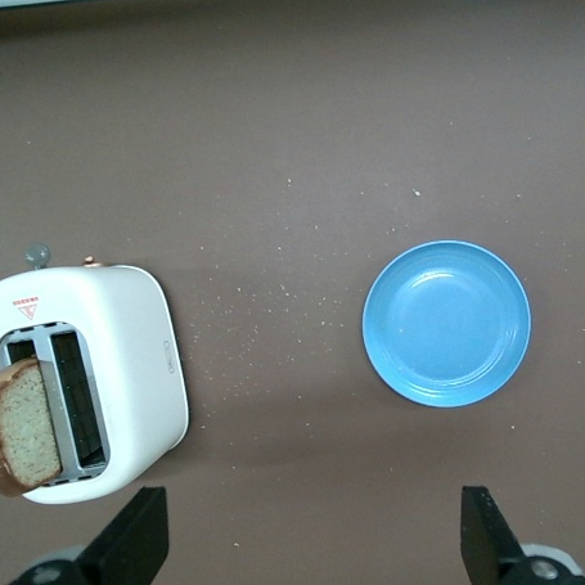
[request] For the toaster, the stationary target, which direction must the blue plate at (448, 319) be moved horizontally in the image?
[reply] left
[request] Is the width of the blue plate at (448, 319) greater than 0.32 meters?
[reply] no
